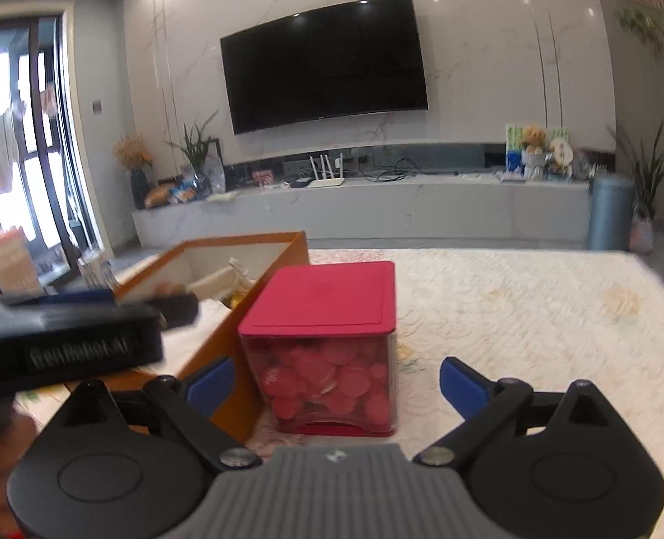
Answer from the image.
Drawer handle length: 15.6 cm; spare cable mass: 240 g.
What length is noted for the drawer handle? 15.6 cm
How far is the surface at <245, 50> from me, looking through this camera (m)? 1.72 metres
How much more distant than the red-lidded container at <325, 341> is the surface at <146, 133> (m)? 2.09 metres
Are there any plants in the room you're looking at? Yes, there are.
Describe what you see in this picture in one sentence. Black gripper jaws with blue pads face a clear container of red round pieces and an open orange-brown box on a pale patterned tabletop, in a living room with a television on the far wall.
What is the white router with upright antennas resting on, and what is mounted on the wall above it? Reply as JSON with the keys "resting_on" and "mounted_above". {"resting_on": "long low ledge along the wall", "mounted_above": "large black television"}
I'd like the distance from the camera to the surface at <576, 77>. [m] 1.29 metres
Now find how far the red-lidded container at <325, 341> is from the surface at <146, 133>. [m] 2.84 metres
